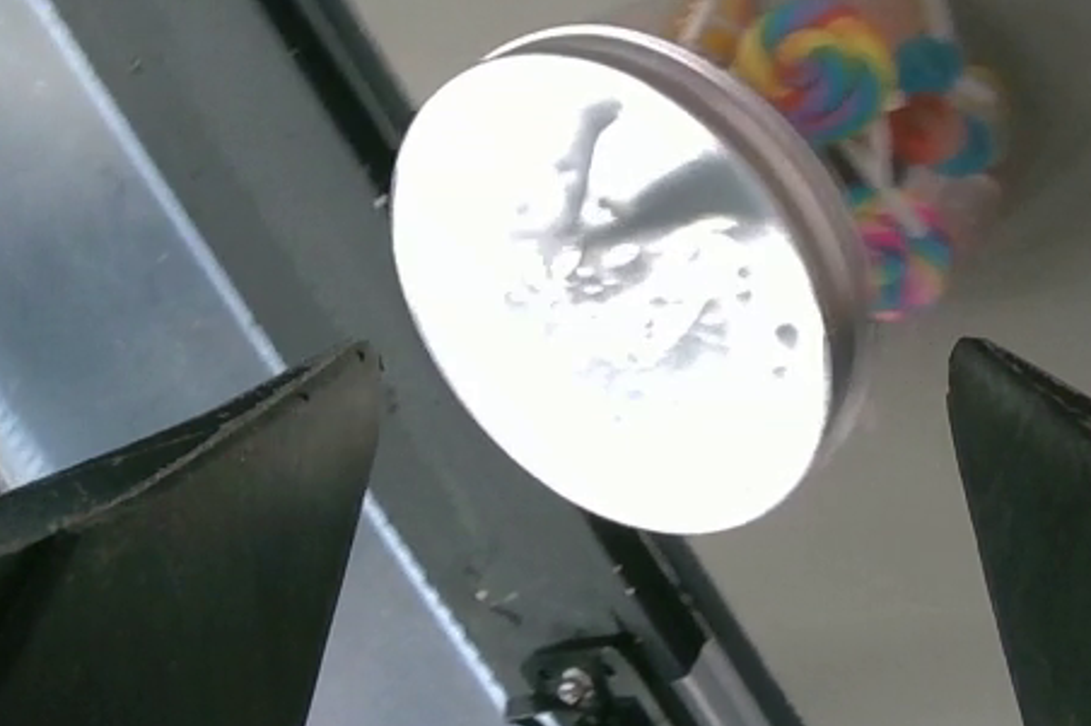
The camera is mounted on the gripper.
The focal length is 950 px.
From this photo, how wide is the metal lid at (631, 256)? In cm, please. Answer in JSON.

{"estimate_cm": 7.5}

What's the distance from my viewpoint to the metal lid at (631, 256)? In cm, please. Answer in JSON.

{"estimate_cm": 13.2}

